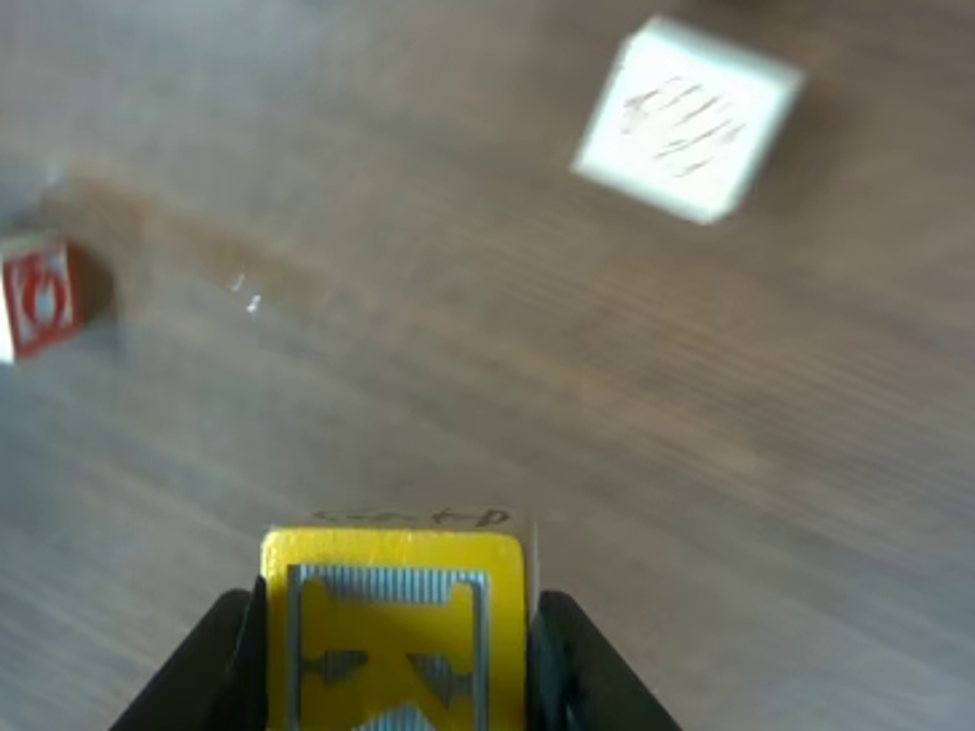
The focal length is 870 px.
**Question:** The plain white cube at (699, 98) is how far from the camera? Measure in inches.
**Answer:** 6.6 in

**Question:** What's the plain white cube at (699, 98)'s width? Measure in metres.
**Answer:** 0.033 m

